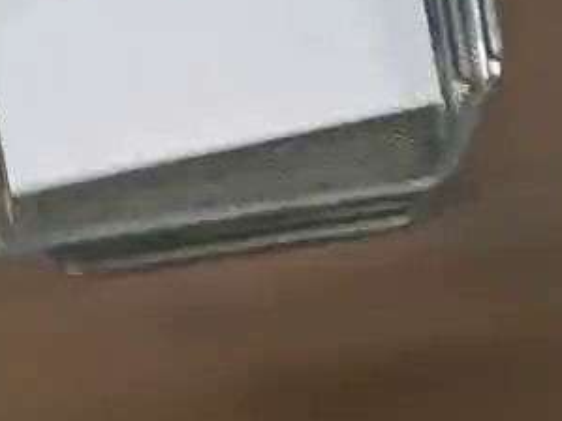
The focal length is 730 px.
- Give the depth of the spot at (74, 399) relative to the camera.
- 51.6 cm
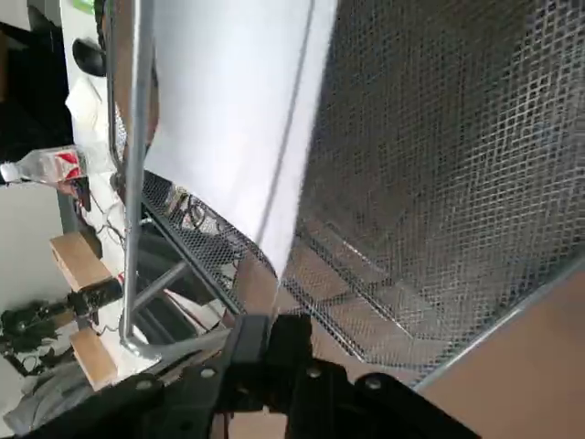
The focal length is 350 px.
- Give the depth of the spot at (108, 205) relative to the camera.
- 98.6 cm
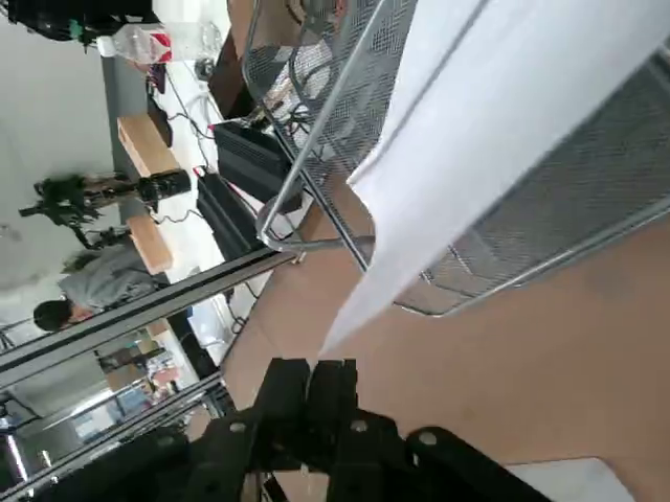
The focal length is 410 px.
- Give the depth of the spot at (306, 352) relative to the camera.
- 104.3 cm
